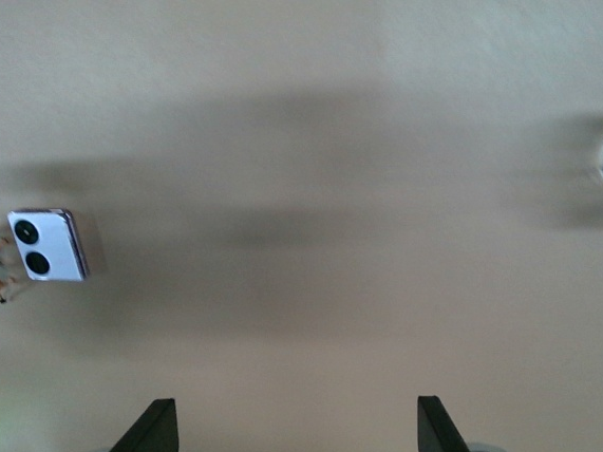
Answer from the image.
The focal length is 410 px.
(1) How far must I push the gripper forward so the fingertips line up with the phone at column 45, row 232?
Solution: Only counting the approach direction, the phone at column 45, row 232 is forward of the fingertip plane by 31.3 centimetres.
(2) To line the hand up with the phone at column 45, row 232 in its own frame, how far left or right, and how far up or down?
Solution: To line the gripper up with the phone at column 45, row 232 in its own frame, it should move 30.7 centimetres to the left and 5.0 centimetres up.
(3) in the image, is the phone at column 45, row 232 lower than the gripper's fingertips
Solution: No.
